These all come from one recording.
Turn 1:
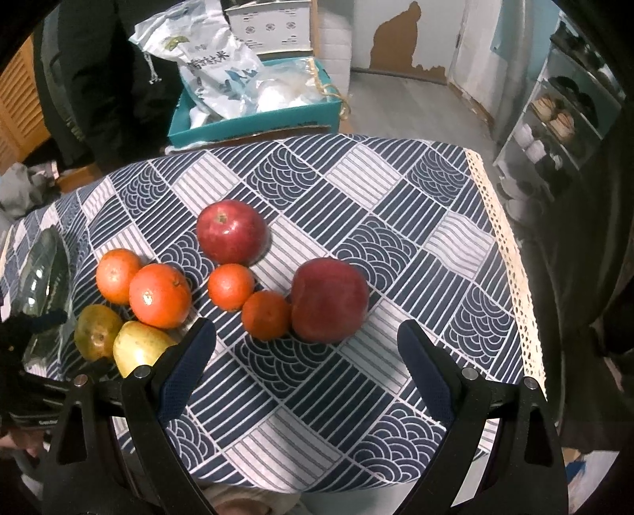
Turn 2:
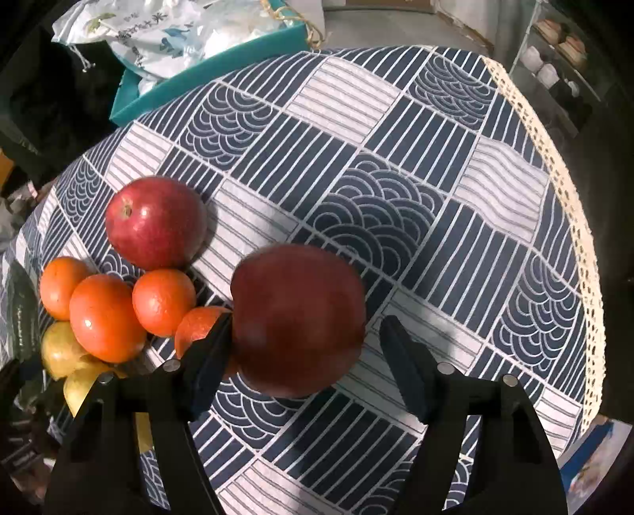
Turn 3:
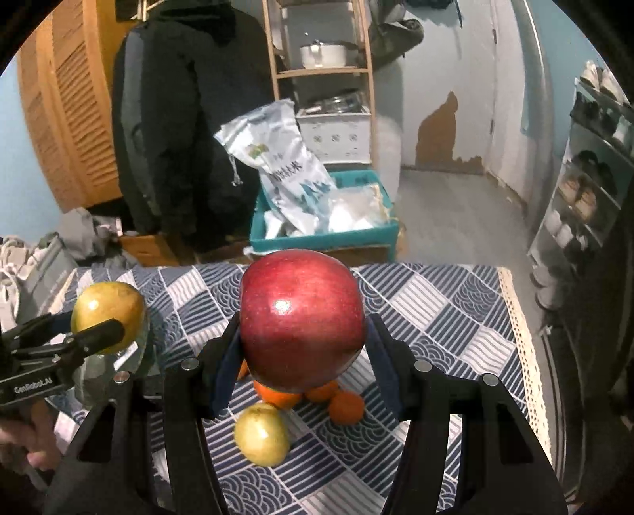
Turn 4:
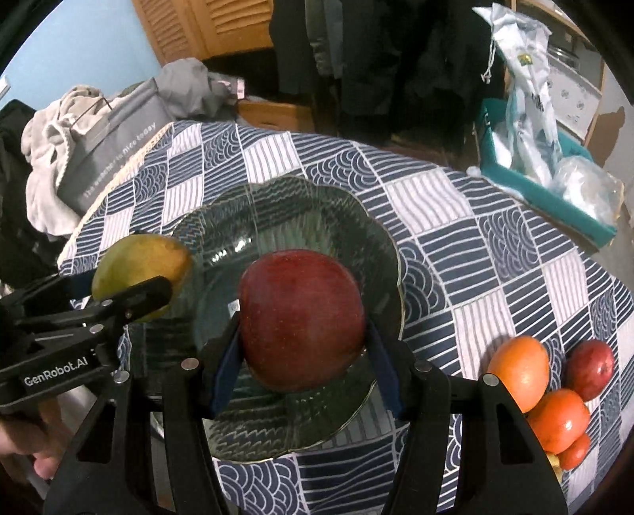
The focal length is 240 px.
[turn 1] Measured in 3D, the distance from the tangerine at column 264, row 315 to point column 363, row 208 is 0.17 meters.
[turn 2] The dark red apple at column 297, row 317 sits 0.09 meters from the camera.
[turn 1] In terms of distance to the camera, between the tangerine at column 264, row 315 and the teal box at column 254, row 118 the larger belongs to the teal box.
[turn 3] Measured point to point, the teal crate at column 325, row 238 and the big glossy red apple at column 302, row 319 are 0.46 meters apart.
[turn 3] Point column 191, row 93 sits 0.47 meters from the camera.
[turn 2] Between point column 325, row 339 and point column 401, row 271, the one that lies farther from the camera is point column 401, row 271.
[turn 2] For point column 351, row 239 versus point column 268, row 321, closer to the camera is point column 268, row 321.
